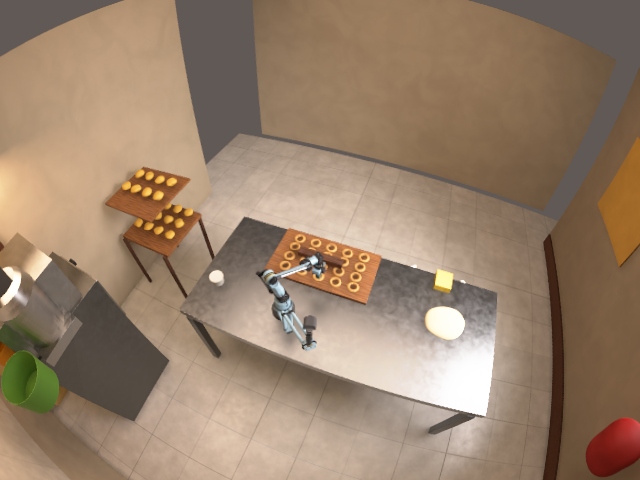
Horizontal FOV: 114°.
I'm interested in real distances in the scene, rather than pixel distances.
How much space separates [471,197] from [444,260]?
4.528 feet

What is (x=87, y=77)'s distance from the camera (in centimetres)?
184.5

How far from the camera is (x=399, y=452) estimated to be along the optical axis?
7.236 ft

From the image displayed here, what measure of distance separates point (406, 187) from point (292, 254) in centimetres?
257.7

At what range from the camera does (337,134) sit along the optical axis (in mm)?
4748

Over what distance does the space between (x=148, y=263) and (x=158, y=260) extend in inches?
5.47

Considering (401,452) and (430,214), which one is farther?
(430,214)

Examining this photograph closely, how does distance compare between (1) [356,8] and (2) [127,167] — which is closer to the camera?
(2) [127,167]

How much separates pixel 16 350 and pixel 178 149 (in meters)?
2.69

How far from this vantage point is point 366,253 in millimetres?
2461

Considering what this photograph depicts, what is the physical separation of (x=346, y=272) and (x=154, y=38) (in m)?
2.73

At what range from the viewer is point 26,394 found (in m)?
1.11

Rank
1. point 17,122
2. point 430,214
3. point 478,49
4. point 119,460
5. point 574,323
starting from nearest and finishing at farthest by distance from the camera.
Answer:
point 17,122
point 119,460
point 574,323
point 478,49
point 430,214

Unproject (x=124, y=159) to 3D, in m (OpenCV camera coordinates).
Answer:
(-1.823, -0.750, 2.564)

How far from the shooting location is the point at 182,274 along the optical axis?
3.32 metres

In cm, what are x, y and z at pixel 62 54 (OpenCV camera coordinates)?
(-187.5, -135.1, 153.7)

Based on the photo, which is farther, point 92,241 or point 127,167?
point 127,167

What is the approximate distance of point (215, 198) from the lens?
4.14 metres

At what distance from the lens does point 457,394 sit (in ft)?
5.77

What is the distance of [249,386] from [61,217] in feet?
7.09

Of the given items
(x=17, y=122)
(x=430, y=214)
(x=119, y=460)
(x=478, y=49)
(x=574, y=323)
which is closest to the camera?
(x=17, y=122)

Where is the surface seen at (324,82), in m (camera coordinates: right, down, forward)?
(0.063, -2.220, 4.179)

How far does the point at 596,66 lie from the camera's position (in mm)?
2461
